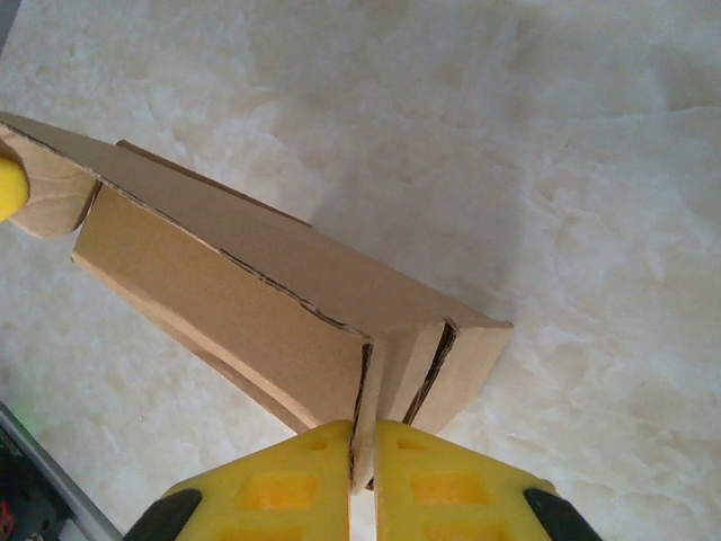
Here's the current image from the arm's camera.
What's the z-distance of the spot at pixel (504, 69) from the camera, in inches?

11 inches.

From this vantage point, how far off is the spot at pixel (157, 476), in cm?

34 centimeters.

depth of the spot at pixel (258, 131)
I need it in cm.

33 centimeters.

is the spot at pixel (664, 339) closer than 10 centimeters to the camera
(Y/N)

N.

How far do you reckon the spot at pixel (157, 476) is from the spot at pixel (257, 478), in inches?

13 inches.

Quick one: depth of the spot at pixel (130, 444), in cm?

36 centimeters.

